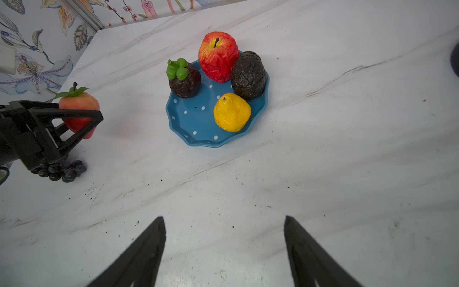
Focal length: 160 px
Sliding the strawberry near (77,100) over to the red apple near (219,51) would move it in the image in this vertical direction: up.
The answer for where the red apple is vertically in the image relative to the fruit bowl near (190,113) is up.
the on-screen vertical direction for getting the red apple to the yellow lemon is down
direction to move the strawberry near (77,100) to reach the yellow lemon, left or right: right
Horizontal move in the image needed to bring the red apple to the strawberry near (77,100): left.
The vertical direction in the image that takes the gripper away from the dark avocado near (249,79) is down.
